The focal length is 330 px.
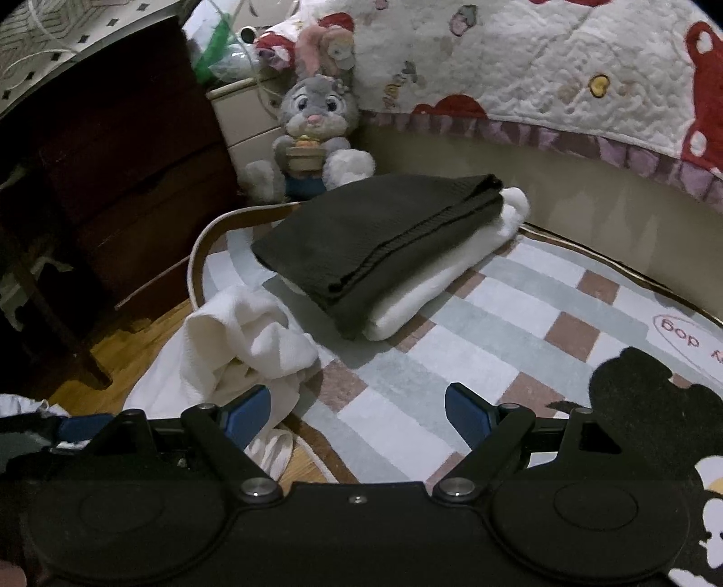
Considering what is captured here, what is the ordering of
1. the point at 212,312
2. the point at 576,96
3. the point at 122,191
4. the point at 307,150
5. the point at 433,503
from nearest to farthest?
the point at 433,503 → the point at 212,312 → the point at 576,96 → the point at 122,191 → the point at 307,150

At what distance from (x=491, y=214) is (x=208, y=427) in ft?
1.689

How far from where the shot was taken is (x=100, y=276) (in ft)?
1.821

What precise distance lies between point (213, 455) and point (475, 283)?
50.3 centimetres

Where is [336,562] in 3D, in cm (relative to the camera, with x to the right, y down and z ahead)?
(-0.3, 3.7, 3.9)

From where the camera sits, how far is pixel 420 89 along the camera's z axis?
0.606m

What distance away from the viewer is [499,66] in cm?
44.1

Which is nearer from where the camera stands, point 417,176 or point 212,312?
point 212,312

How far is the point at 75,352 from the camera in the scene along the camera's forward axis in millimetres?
450

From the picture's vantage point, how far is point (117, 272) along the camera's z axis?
1.901 ft

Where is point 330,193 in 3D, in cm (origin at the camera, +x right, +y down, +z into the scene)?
(-5.0, -21.2, 57.5)

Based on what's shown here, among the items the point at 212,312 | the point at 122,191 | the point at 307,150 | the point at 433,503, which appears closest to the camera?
the point at 433,503

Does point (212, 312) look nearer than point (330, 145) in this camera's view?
Yes

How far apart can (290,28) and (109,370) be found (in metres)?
0.994

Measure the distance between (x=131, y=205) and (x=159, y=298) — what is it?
21.7 cm

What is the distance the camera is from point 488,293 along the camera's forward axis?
0.490 m

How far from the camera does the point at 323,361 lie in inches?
17.93

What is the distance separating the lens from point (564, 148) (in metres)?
0.443

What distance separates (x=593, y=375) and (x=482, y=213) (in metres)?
0.288

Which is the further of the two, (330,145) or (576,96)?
(330,145)

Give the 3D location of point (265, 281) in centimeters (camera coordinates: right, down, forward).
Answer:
(-18.0, -5.7, 62.4)

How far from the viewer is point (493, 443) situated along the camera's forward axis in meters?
0.071

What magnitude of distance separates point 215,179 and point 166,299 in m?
0.293
